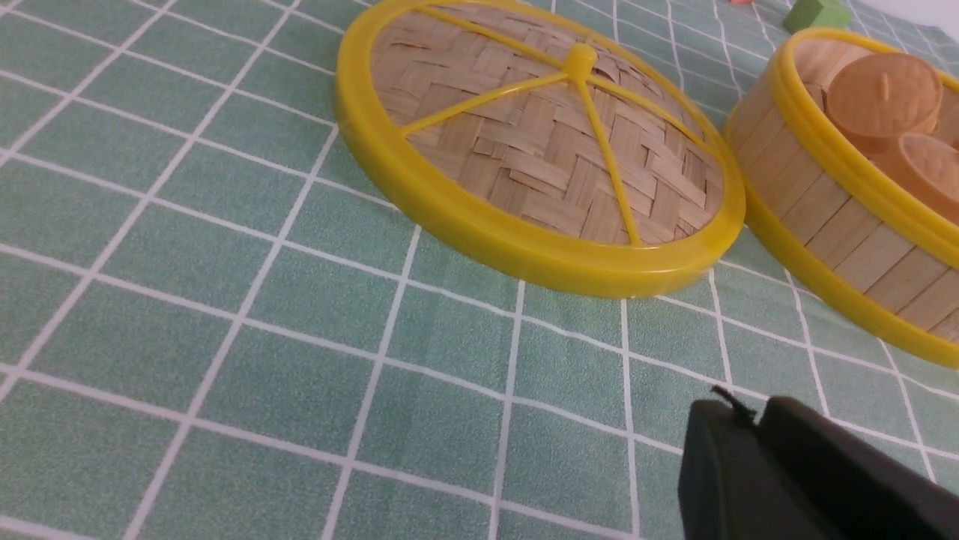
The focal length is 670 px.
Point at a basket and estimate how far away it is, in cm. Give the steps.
Position in the image: (808, 195)
Endpoints: (786, 42), (897, 346)
Apparent span = √((897 - 786)² + (346 - 42)²) = 324 px
Actual span ≈ 17.7 cm
Distance from the camera = focal length · actual span / apparent span = 670 · 17.7 / 324 = 36.6 cm
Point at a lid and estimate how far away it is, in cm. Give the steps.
Position in the image: (554, 142)
Endpoints: (338, 56), (736, 238)
Apparent span = √((736 - 338)² + (238 - 56)²) = 438 px
Actual span ≈ 21.0 cm
Distance from the camera = focal length · actual span / apparent span = 670 · 21.0 / 438 = 32.1 cm
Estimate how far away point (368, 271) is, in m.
0.258
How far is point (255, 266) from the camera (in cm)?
24.1
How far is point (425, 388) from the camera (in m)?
0.232
